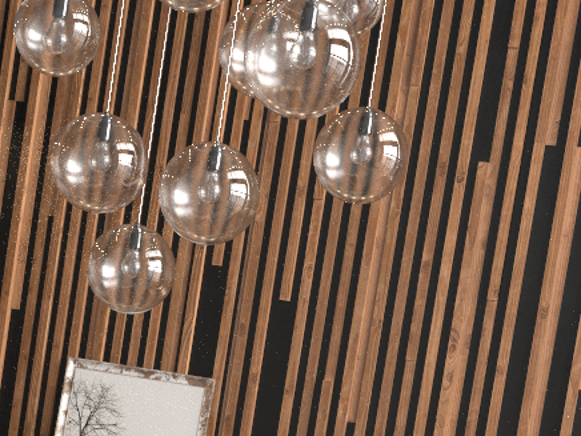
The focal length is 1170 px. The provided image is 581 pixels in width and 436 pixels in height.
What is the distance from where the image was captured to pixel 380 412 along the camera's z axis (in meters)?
5.02

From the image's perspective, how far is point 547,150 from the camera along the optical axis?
507 cm

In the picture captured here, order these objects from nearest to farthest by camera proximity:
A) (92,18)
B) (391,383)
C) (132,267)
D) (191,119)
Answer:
1. (92,18)
2. (132,267)
3. (391,383)
4. (191,119)

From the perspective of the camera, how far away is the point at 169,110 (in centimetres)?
548

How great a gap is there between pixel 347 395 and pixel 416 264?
2.07 feet

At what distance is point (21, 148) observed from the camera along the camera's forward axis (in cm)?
561

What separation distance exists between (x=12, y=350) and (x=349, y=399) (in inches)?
65.2

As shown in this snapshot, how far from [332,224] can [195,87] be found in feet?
3.00

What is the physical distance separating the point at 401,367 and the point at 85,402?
146 cm

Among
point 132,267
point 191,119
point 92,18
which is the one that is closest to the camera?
point 92,18

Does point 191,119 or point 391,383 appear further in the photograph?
point 191,119

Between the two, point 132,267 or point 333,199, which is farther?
point 333,199

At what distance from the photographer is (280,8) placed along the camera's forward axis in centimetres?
241

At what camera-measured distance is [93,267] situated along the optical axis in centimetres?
307

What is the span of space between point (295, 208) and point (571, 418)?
4.87ft

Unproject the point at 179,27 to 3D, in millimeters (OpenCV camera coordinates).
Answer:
(-511, -846, 5533)

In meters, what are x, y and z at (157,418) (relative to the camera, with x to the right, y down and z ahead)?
(-0.60, 0.89, 5.21)

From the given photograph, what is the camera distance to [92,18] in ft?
8.53

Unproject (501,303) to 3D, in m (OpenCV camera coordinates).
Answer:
(0.88, 0.36, 5.00)

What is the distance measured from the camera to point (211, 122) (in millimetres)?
5433

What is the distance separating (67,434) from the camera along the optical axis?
5284 mm

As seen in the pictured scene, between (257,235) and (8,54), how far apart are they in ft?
5.00

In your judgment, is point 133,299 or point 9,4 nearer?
point 133,299
